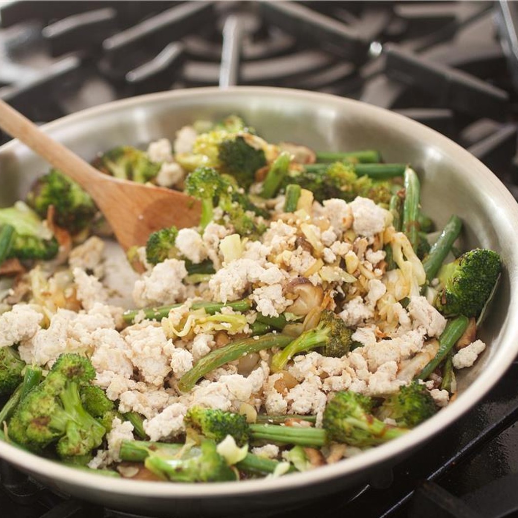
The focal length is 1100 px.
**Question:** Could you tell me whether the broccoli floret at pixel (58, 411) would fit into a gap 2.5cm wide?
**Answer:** Nope.

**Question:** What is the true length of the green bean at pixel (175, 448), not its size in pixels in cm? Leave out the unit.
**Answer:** 6.7

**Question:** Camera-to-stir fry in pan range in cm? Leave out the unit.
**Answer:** 51.9

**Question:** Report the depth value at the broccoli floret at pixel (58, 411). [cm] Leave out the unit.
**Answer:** 47.4

